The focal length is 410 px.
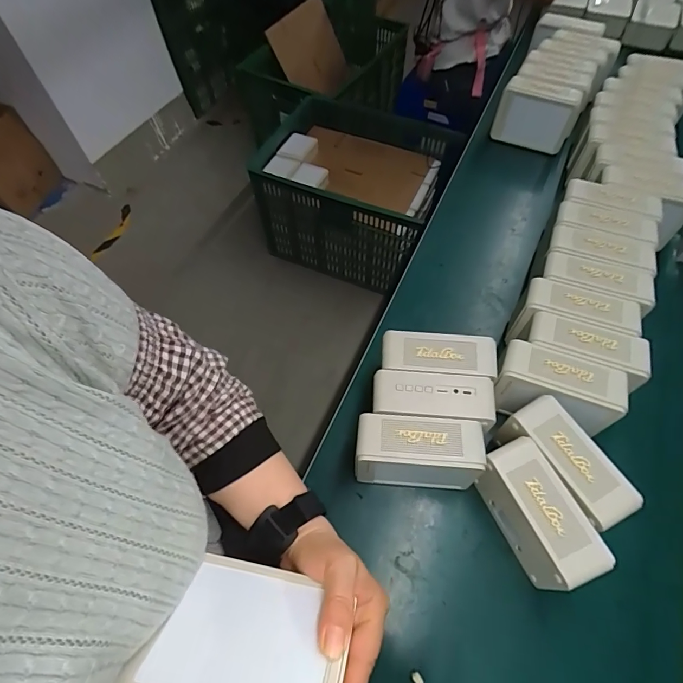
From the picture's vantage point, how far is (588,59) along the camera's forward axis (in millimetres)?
808

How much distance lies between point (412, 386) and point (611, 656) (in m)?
0.356

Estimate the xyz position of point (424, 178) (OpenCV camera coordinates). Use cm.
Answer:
(29.7, -58.3, 148.1)

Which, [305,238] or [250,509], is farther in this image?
[305,238]

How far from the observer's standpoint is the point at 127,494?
0.223 metres

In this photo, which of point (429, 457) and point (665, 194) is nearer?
point (429, 457)

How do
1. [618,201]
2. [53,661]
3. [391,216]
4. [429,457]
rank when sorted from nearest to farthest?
[53,661] < [429,457] < [618,201] < [391,216]

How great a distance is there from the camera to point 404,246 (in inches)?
55.15

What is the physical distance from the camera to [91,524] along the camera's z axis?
0.656 feet

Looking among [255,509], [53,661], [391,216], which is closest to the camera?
[53,661]

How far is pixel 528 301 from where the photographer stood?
21.31 inches

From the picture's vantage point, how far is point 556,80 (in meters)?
0.777

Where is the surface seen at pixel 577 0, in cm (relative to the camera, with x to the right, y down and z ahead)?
(58.2, -84.3, 102.6)

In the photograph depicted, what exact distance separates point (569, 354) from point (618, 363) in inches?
2.05

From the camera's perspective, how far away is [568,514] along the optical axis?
40.7cm

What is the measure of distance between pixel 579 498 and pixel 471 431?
12.0 centimetres

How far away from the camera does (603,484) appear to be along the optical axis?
42.3 centimetres

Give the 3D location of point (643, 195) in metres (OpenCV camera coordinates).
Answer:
(0.457, -0.220, 0.627)

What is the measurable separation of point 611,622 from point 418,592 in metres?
0.214

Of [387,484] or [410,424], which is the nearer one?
[410,424]

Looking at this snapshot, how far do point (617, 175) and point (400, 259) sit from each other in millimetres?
827

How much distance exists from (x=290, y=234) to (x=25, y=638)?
60.48 inches

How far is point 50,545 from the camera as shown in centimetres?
18.1
